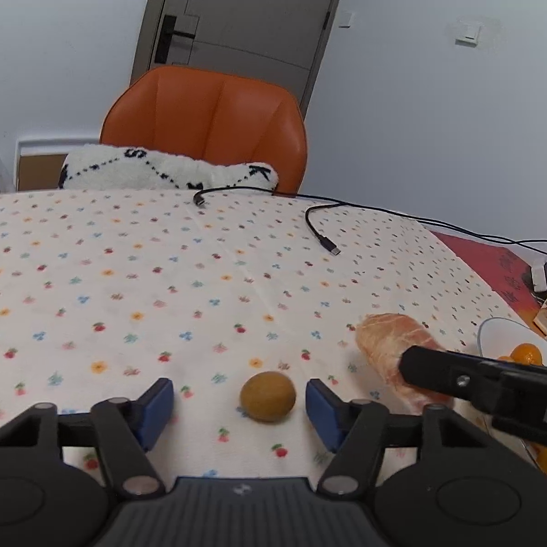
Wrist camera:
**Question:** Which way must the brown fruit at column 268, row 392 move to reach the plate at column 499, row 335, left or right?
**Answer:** right

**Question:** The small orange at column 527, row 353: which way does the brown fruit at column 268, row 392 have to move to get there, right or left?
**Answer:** right

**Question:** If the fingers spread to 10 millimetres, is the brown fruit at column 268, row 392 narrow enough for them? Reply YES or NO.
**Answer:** NO

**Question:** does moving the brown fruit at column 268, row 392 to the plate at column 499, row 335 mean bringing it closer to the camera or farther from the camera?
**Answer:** farther

